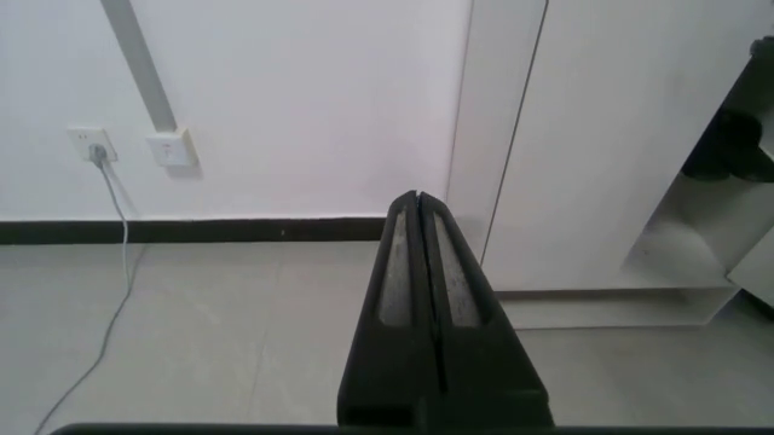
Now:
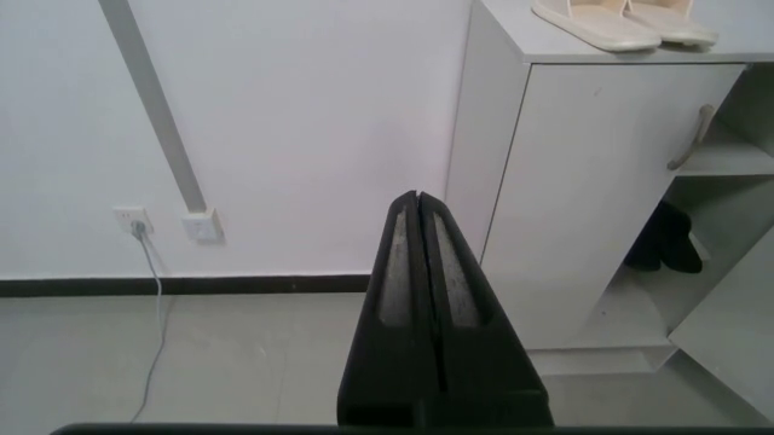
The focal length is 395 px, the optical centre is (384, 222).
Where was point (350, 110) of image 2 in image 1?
out of view
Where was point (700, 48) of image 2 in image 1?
out of view
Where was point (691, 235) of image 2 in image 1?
[761, 145]
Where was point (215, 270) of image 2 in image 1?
[191, 211]
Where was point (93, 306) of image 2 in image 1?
[50, 255]
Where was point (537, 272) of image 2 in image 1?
[579, 167]
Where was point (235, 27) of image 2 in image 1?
out of view
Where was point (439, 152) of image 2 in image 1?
[451, 51]
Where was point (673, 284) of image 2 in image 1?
[733, 211]
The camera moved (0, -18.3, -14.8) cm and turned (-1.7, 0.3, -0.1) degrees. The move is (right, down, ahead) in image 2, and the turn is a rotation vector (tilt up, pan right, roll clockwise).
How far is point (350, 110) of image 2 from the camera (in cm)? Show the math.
Same point in image 1: out of view, so can't triangulate
Depth by eye: about 79.5 cm
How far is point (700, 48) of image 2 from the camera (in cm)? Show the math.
Same point in image 1: out of view, so can't triangulate
Depth by eye: about 46.3 cm
